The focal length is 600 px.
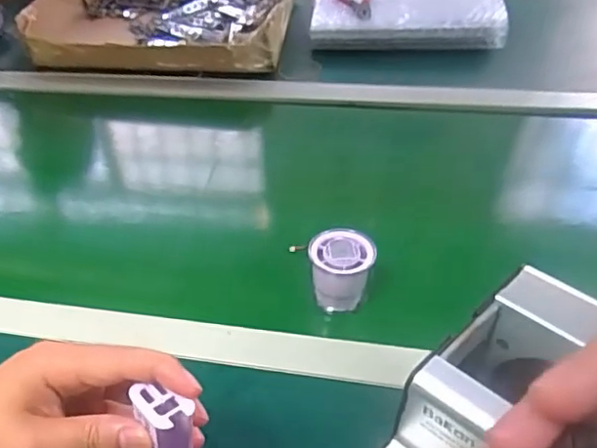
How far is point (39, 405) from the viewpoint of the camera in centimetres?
30.4

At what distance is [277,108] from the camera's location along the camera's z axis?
2.819 ft

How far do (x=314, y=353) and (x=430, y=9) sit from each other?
2.062ft

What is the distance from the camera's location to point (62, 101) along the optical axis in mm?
897

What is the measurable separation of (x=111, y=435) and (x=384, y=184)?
0.728 metres

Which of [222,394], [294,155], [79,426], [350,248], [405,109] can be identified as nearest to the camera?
[79,426]

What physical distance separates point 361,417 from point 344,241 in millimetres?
157

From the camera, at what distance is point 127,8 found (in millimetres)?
1047

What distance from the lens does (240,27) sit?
3.058ft

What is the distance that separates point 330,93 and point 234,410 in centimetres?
50.8

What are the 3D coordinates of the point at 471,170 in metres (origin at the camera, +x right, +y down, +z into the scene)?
(0.245, -0.074, 0.922)

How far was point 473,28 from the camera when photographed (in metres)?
0.912

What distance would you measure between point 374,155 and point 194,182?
190.5cm

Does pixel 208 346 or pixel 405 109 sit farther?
pixel 405 109

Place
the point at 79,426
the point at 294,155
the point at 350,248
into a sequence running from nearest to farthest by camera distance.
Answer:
the point at 79,426
the point at 350,248
the point at 294,155

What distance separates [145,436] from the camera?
0.308 metres

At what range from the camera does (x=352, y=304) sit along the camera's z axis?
0.547m

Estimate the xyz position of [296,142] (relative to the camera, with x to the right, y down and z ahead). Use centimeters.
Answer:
(-0.6, -11.9, 91.7)

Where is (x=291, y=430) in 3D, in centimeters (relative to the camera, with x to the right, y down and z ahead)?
(-0.5, 16.6, 47.0)

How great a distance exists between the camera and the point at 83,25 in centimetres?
103.7

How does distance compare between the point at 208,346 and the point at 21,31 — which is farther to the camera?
the point at 21,31

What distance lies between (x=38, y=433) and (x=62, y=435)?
1.2cm
